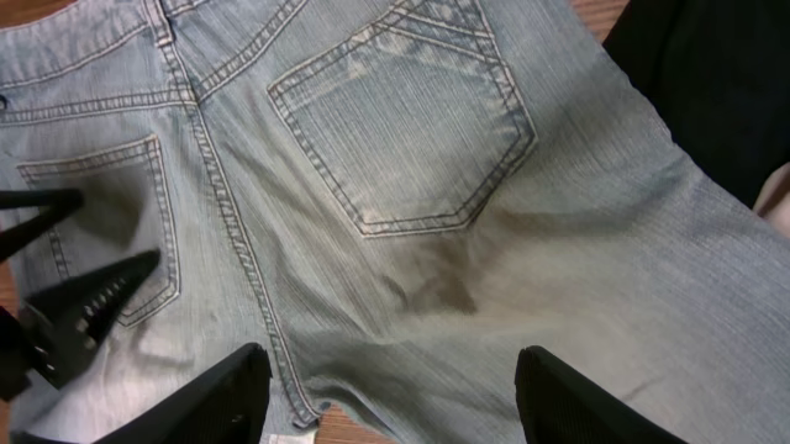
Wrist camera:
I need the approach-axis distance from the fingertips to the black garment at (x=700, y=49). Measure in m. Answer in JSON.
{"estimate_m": 0.13}
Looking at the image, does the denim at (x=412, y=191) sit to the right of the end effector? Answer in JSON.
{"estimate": true}
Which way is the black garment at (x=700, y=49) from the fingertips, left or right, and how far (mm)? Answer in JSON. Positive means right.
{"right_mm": 143}
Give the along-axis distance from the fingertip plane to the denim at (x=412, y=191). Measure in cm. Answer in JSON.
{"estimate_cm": 16}
